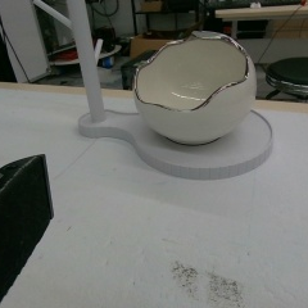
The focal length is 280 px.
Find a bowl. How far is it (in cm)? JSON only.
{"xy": [195, 97], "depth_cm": 35.8}
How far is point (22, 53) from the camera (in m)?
2.536
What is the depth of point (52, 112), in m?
0.458
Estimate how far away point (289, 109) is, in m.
0.410
